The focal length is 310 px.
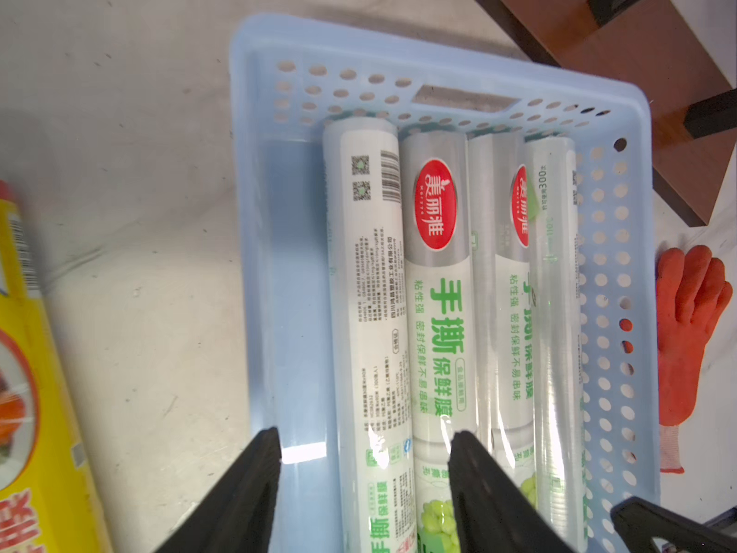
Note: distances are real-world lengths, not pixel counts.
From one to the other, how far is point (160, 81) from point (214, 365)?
164 mm

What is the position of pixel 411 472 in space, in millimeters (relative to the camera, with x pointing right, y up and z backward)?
(27, -113, -193)

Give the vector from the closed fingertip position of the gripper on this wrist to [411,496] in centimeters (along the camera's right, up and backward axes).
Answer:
(2.6, -7.7, -9.7)

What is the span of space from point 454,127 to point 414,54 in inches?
2.51

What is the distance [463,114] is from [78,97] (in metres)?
0.22

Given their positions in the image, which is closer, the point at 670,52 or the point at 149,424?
the point at 149,424

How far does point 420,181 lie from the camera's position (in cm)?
19.5

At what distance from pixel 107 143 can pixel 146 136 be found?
0.065 feet

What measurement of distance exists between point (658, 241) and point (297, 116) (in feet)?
1.30

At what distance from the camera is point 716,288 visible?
0.33m

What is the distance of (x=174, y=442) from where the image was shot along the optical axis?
0.19m

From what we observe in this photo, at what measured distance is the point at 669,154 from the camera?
12.50 inches

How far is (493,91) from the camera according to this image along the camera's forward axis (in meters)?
0.17

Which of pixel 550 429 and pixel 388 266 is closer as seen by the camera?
pixel 388 266

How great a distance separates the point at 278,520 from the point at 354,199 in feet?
0.67

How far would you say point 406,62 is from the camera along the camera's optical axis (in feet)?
0.47

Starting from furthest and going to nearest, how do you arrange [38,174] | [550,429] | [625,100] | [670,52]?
[670,52], [550,429], [625,100], [38,174]

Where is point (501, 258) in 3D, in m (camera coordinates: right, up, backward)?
(0.090, 0.012, -0.210)

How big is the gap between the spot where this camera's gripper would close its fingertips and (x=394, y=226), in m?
0.12

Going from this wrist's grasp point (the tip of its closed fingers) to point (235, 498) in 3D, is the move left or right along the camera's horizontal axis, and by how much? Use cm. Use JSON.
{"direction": "left", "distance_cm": 2.9}

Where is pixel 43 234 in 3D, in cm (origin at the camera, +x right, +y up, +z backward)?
(-17.6, 2.2, -16.9)

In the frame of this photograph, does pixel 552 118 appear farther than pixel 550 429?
No

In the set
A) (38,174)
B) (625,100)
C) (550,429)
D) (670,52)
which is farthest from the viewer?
(670,52)

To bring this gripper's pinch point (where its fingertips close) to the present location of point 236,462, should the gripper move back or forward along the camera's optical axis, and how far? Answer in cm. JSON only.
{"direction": "back", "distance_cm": 2.0}

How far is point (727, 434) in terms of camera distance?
386 mm

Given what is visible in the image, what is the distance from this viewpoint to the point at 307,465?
21.3cm

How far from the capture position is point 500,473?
0.258ft
